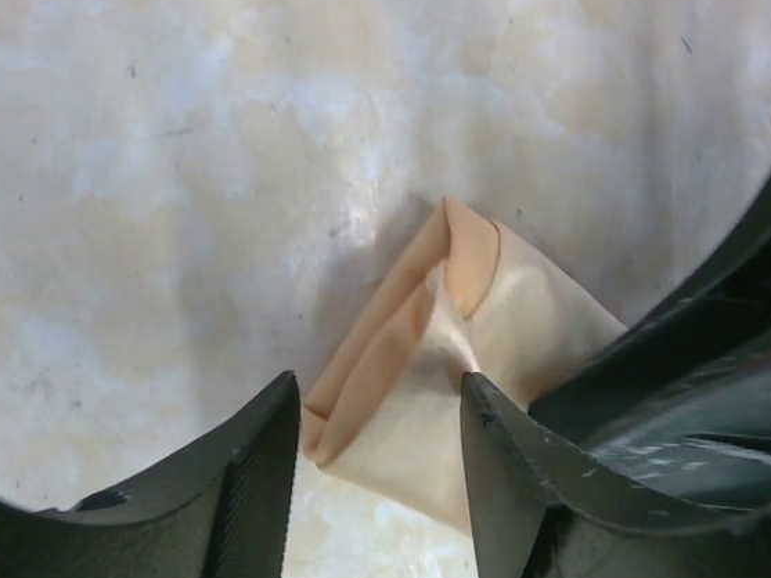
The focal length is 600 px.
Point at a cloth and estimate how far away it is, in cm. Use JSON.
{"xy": [475, 307], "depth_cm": 16.0}
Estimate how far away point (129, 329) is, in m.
0.147
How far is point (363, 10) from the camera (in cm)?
15.7
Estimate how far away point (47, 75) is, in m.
0.130
